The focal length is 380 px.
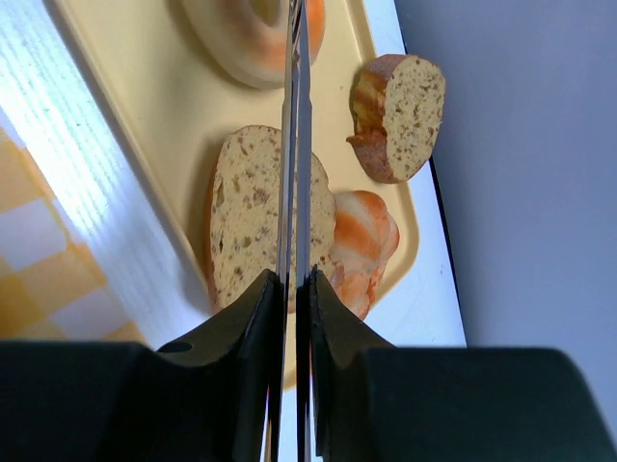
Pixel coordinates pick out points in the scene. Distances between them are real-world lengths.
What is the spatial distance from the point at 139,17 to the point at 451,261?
42.3 centimetres

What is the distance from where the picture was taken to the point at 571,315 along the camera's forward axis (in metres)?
0.408

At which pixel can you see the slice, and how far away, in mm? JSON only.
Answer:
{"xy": [255, 217], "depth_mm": 221}

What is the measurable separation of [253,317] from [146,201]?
0.485ft

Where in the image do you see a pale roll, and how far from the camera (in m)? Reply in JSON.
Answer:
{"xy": [361, 241], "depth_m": 0.263}

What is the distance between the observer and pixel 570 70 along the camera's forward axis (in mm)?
305

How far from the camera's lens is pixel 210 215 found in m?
0.212

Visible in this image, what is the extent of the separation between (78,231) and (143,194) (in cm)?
3.8

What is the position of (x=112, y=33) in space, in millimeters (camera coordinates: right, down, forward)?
(-102, -106, 193)

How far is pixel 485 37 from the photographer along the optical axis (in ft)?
1.110

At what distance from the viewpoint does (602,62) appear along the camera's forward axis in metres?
0.288

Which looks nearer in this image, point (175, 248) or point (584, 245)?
point (175, 248)

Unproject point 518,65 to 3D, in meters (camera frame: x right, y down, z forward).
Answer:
(0.186, -0.152, 0.332)

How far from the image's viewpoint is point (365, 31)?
0.314 m

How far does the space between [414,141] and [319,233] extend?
146 mm

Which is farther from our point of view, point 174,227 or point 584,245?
point 584,245

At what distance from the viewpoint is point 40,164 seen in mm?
178

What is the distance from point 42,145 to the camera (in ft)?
0.586

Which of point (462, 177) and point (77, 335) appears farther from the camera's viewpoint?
point (462, 177)
